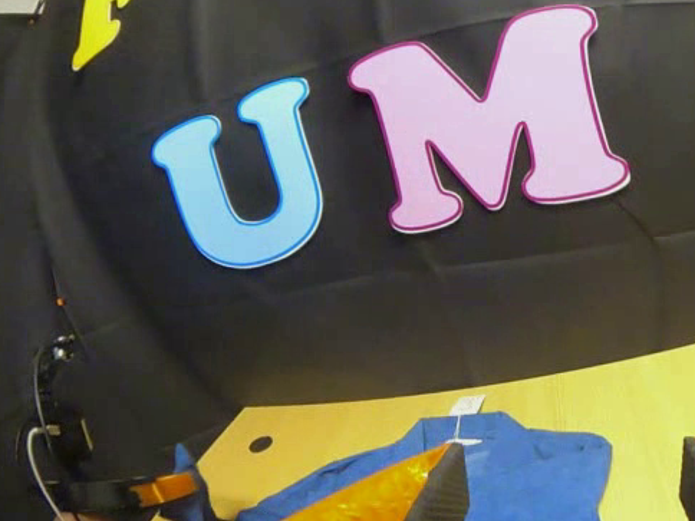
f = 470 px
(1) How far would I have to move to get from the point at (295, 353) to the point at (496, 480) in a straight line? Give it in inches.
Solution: 18.7 inches
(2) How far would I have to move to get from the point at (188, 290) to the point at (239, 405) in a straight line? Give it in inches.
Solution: 12.0 inches
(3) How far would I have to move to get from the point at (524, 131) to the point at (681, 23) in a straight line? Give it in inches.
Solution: 11.3 inches
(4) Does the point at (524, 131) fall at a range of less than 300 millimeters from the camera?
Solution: no
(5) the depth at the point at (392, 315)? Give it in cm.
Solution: 75.4 centimeters
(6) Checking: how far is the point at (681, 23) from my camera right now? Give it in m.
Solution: 0.421 meters
